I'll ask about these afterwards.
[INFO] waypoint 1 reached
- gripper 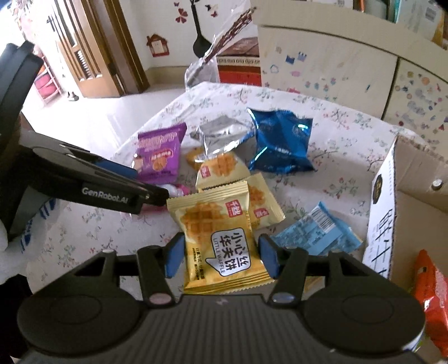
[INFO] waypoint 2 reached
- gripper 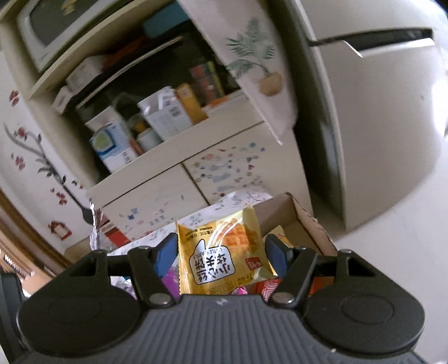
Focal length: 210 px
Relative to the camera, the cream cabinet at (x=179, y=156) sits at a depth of 0.458 metres.
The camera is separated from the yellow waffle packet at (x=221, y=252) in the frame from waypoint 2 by 0.130 metres.
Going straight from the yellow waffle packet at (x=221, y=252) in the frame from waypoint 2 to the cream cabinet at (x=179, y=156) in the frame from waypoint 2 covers 0.359 metres.
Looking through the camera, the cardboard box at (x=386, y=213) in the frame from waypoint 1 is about 0.151 metres away.
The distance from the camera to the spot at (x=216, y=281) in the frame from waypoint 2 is 0.121 metres.
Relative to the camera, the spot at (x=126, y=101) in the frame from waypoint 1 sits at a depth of 1.163 metres.
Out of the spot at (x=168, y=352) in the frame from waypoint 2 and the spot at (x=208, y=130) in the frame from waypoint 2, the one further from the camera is the spot at (x=208, y=130) in the frame from waypoint 2.
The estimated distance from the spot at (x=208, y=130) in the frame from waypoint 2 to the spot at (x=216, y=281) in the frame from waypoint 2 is 0.366 metres.
